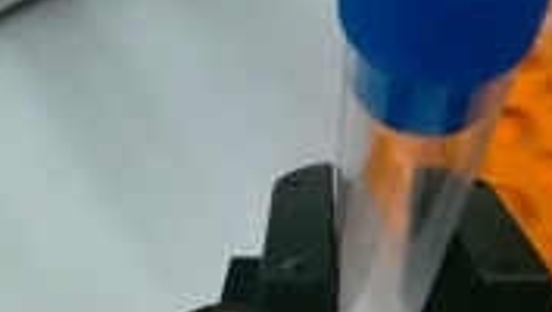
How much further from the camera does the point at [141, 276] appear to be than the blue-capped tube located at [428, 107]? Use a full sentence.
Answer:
Seen from the camera, the point at [141, 276] lies further off than the blue-capped tube located at [428, 107] by about 8.0 inches.
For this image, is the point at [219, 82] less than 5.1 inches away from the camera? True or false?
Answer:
False.
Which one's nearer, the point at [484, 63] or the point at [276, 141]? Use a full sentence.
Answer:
Between the point at [484, 63] and the point at [276, 141], the one closer to the camera is the point at [484, 63].
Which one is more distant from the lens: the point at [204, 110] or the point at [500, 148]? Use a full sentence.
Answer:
Of the point at [204, 110] and the point at [500, 148], the one farther from the camera is the point at [204, 110].
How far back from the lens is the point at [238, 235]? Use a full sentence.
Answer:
The camera sees the point at [238, 235] at a depth of 10.3 inches.
